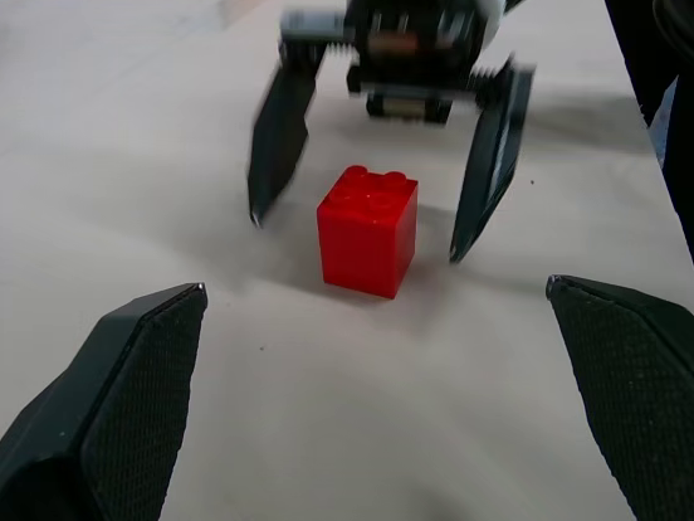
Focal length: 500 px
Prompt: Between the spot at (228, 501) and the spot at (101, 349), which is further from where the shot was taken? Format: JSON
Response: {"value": "spot at (228, 501)"}

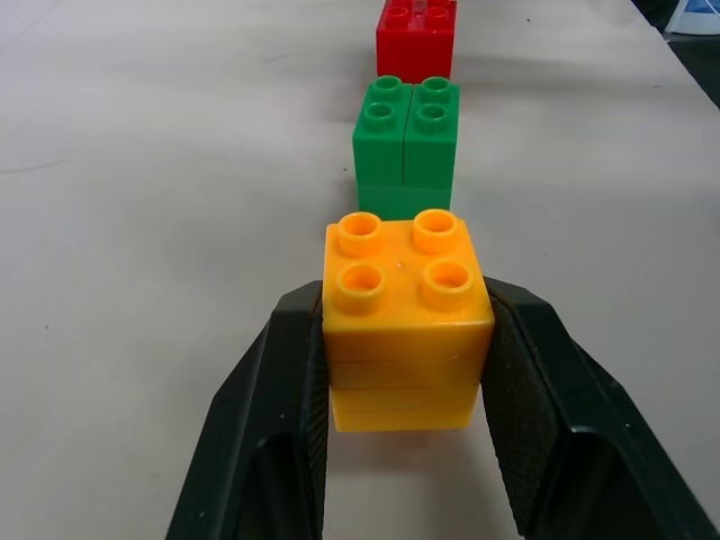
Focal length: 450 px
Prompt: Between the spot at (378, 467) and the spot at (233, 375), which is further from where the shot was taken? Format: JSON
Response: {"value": "spot at (378, 467)"}

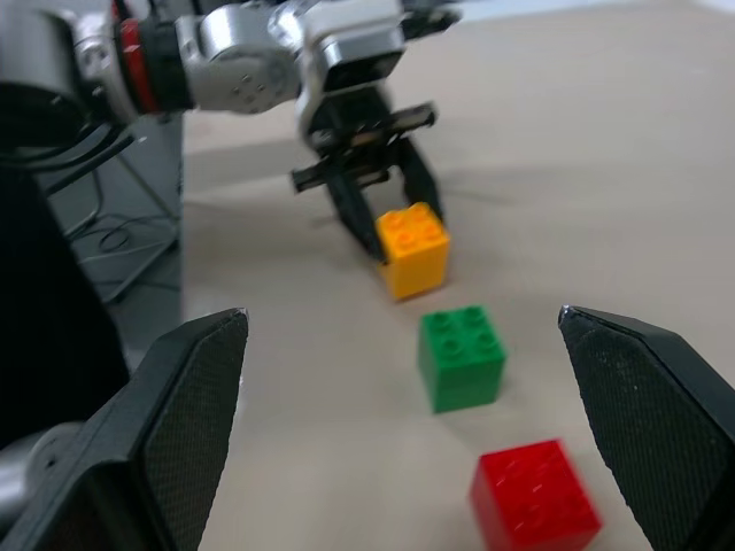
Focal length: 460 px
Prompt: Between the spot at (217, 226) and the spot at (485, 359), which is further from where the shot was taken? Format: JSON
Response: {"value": "spot at (217, 226)"}

